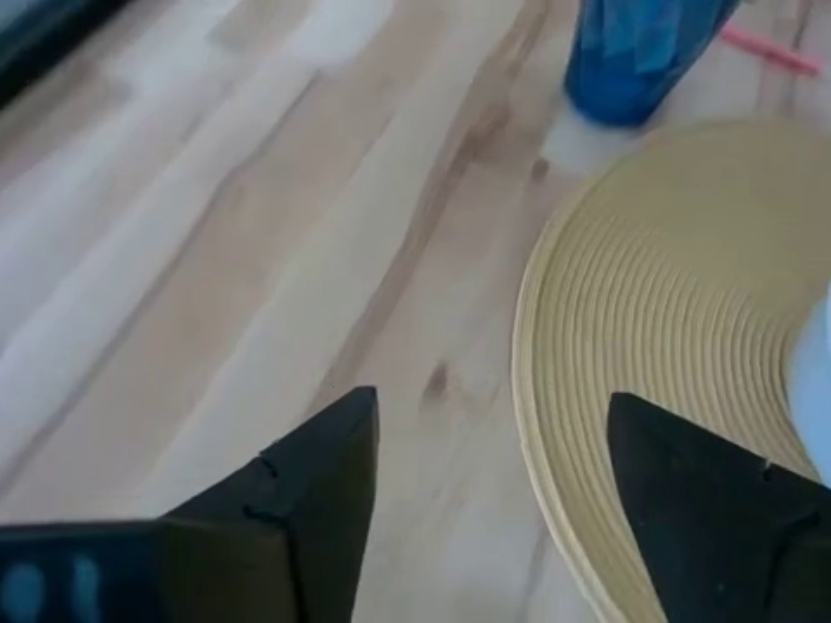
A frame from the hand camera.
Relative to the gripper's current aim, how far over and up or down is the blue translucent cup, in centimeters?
right: 9.1 cm / up: 9.4 cm
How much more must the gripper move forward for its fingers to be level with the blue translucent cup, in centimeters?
about 23.1 cm
